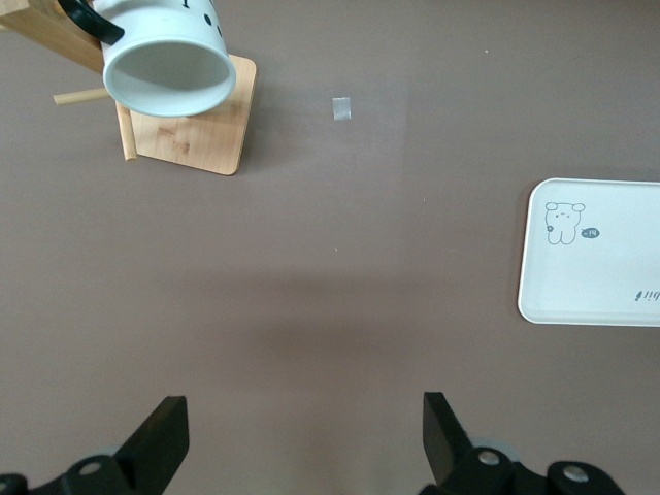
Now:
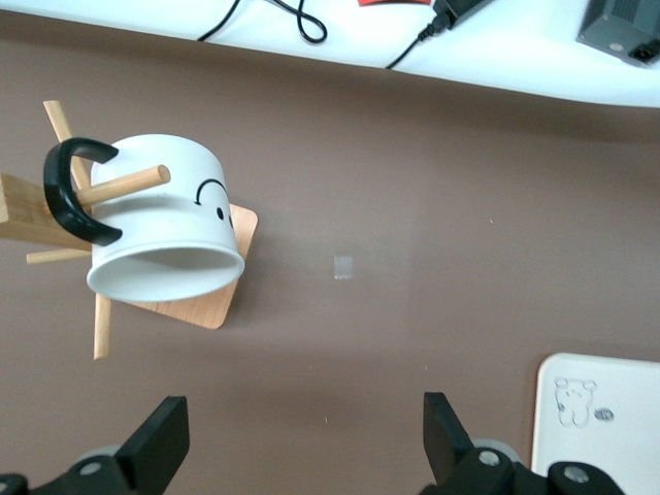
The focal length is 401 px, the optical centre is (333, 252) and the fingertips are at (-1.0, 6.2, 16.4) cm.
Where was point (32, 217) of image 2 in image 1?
[47, 11]
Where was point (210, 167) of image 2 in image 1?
out of view
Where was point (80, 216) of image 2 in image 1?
[89, 11]
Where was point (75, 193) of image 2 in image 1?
out of view
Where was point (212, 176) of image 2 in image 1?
out of view
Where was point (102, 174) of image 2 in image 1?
out of view
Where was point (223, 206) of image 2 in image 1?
[211, 15]
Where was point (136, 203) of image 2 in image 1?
[133, 3]
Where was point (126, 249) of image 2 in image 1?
[128, 43]
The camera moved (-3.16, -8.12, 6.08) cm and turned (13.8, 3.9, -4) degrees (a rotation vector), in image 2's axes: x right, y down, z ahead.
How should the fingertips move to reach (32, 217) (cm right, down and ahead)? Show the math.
Match in image 1: (47, 11)
Lens distortion: small
With the camera's turn undone = (47, 11) rotated by (-13.8, -3.9, 4) degrees = (53, 102)
Shift in y = 102 − 217 = -115 px
Pixels from centre = 102 − 252 = -150 px
Depth = (focal length × move down − pixels from centre × move ahead) / shift = (401 × (-8.12) − (-150) × 6.08) / (-115) = (-3256.12 − (-912)) / (-115) = -2344.12 / (-115) = 20.4 cm
Right of the camera ≈ -15.5 cm
Down from the camera ≈ -1.8 cm
From the fingertips = (right, down, depth) − fingertips = (-15.5, -1.8, 20.4) − (-1.0, 6.2, 16.4) = (-14.5, -8.0, 4.0) cm
Between the fingers? no
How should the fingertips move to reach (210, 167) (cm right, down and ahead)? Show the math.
Match in image 1: out of view, so can't triangulate
Estimated depth ≈ 27.0 cm
Right of the camera = (x − centre x) × depth / focal length = (210 − 333) × 27.0 / 401 = -8.3 cm
Down from the camera = (y − centre y) × depth / focal length = (167 − 252) × 27.0 / 401 = -5.7 cm
From the fingertips = (right, down, depth) − fingertips = (-8.3, -5.7, 27.0) − (-1.0, 6.2, 16.4) = (-7.3, -11.9, 10.6) cm
Between the fingers? no
